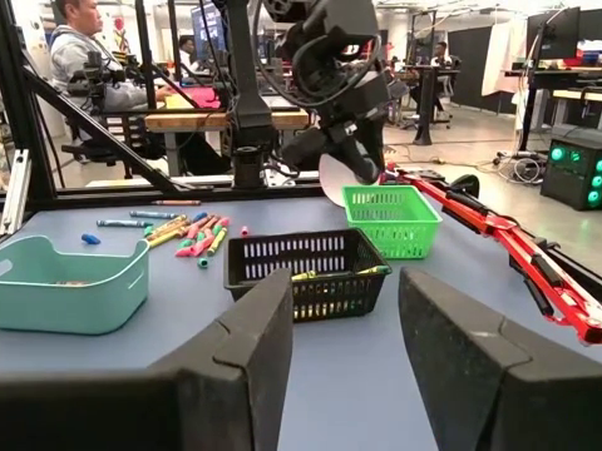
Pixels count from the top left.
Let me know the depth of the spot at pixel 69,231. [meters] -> 0.625 meters
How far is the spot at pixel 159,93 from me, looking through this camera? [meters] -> 2.184 meters
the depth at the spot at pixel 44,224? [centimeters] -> 64.8 centimeters
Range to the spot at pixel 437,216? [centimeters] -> 49.7 centimeters
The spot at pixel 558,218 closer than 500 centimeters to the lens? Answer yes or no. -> yes
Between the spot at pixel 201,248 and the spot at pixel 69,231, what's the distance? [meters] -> 0.236 meters
